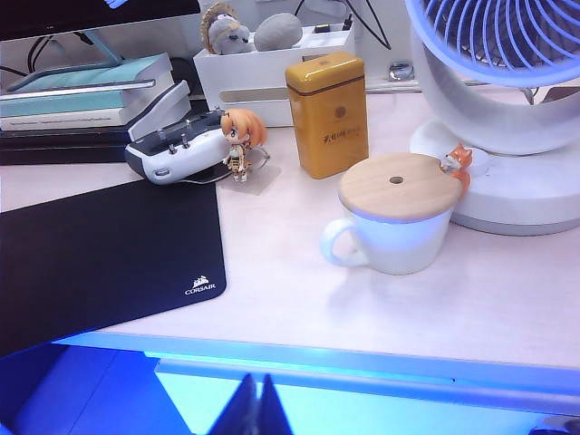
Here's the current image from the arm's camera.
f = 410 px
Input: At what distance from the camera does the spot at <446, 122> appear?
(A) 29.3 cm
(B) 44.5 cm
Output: B
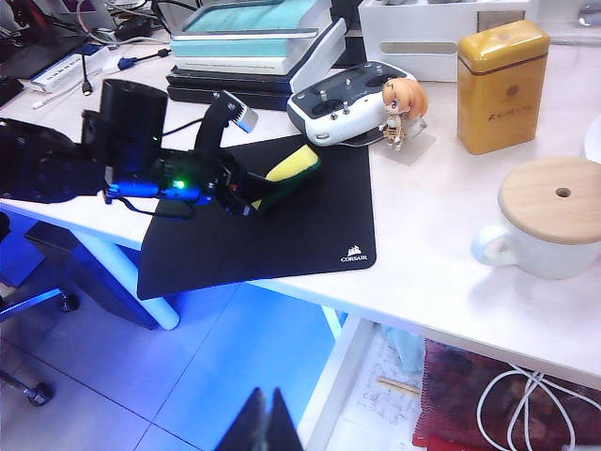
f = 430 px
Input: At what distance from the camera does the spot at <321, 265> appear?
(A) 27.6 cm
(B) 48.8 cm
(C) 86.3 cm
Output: B
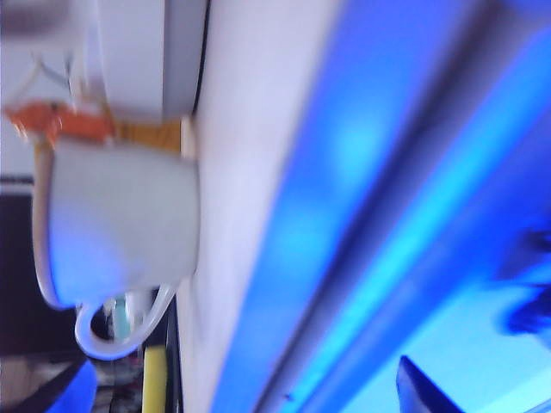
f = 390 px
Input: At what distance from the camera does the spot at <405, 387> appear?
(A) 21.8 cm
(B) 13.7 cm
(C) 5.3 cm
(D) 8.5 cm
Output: D
